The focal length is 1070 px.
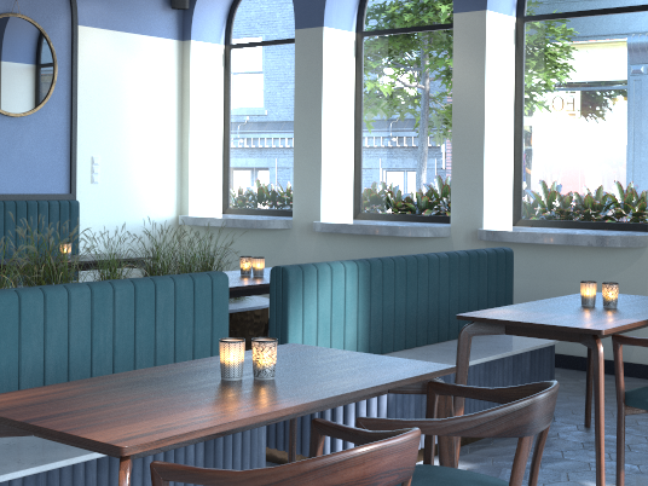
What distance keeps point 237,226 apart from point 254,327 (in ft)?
6.96

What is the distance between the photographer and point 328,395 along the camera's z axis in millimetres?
3021

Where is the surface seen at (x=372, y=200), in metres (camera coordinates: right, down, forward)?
(0.43, -0.38, 9.56)

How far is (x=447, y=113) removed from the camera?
905 cm

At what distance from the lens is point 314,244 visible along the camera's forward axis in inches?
368

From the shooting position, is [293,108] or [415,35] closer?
[415,35]

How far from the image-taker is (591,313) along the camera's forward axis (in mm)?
5016

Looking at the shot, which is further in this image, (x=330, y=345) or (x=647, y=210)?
(x=647, y=210)

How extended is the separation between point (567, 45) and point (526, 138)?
80 centimetres

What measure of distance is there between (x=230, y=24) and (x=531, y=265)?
4167 mm

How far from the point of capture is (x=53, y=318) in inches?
154

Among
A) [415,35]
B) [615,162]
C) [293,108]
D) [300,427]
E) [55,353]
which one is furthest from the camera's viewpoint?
[293,108]

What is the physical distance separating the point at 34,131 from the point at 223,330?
16.1ft

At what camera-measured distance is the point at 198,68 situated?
10291mm

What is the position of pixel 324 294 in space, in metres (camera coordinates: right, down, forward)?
(0.00, 0.25, 5.21)

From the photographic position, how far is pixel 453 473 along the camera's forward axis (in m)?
3.26

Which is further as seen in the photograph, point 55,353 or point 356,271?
point 356,271

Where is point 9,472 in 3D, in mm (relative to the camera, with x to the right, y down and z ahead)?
(-965, 701, 3295)

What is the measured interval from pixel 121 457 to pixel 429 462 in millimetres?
1285

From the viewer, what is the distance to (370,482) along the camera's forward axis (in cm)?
236

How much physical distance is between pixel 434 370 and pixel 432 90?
19.6 ft

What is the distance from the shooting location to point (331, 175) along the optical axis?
9.40 meters

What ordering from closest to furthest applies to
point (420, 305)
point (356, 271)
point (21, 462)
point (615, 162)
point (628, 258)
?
point (21, 462)
point (356, 271)
point (420, 305)
point (628, 258)
point (615, 162)
